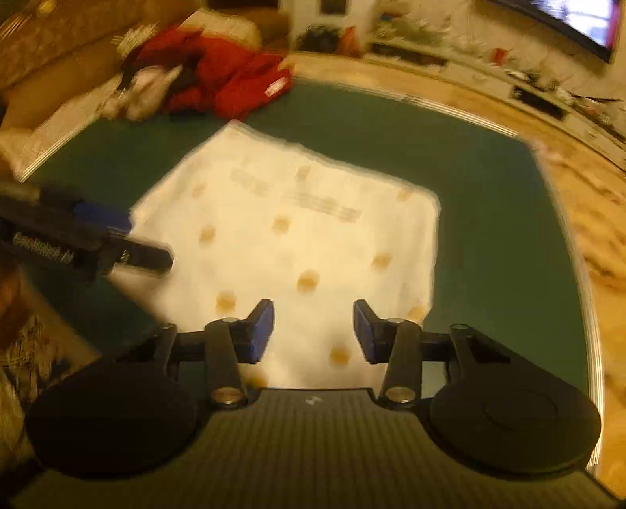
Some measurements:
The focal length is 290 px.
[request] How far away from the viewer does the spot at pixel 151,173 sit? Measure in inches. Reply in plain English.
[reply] Seen from the camera, the spot at pixel 151,173 lies at a depth of 12.3 inches.
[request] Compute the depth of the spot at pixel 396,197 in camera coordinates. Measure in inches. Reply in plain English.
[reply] Along the camera's viewing axis, the spot at pixel 396,197 is 9.9 inches out.
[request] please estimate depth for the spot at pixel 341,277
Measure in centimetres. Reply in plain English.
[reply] The spot at pixel 341,277 appears at a camera distance of 20.5 centimetres.
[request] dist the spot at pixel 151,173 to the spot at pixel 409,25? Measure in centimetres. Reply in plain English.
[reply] The spot at pixel 151,173 and the spot at pixel 409,25 sit about 206.3 centimetres from each other.
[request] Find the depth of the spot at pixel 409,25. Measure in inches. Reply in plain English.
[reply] In camera coordinates, the spot at pixel 409,25 has a depth of 58.4 inches.
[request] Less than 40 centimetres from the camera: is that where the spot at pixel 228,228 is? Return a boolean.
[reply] True
